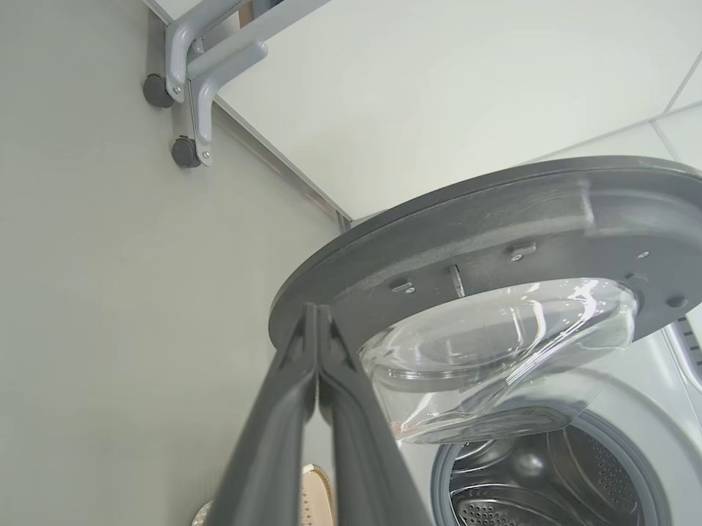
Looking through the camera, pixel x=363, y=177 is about 111.6 cm away.
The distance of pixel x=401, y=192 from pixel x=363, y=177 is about 15.5 cm.
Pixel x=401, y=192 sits 120.1 cm from the camera.
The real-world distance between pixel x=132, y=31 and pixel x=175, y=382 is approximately 71.7 cm.
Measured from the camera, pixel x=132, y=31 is 69.5 cm away.
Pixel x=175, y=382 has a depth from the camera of 54.8 cm.
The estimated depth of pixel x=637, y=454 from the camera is 52.4 cm.
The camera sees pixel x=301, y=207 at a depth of 122.2 cm.
